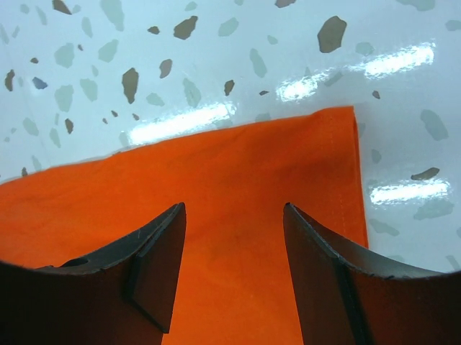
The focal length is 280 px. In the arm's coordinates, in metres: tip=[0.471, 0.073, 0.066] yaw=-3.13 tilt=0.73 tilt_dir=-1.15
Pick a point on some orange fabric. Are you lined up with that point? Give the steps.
Orange fabric: at (234, 176)
Going straight down, the gripper lands at: (258, 188)
Offset right in the picture: about -0.017 m
Offset up in the picture: about 0.007 m
Picture right, in the arm's axes = (cos(yaw), sin(yaw)) = (cos(-3.13), sin(-3.13)) = (-1.000, -0.012)
Picture up, in the arm's axes = (-sin(yaw), cos(yaw)) = (0.012, -1.000)
Move = offset right * picture right + offset up * picture up = -0.017 * (-1.000, -0.012) + 0.007 * (0.012, -1.000) = (0.017, -0.007) m
New position = tip + move = (0.471, 0.073) + (0.017, -0.007) = (0.488, 0.066) m
Length of the move = sqrt(0.017^2 + (-0.007)^2) = 0.018 m
Lined up (within 0.02 m)? 0.018 < 0.02, so yes
